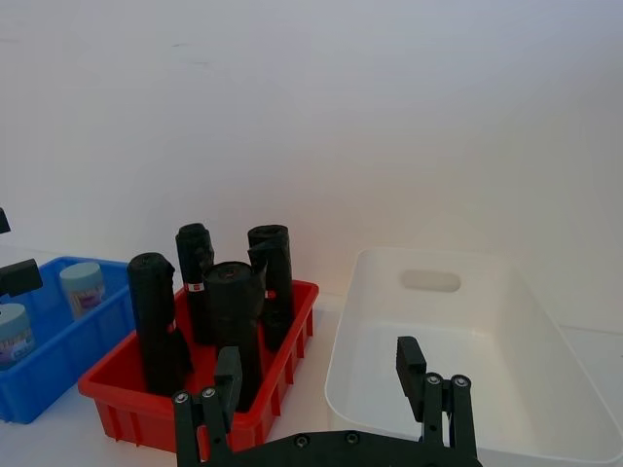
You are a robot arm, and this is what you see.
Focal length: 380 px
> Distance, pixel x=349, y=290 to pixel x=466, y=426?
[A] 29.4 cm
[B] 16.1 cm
[A]
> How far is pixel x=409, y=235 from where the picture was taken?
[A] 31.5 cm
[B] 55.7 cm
[B]
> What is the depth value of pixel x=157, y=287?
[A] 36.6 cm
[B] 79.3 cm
[A]
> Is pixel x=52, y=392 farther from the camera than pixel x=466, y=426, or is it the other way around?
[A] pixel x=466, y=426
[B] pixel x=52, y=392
[B]
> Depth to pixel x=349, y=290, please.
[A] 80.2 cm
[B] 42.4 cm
[B]
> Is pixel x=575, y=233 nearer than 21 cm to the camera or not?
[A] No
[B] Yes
[A]
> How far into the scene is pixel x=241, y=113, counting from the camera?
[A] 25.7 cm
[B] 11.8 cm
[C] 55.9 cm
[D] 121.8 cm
[C]
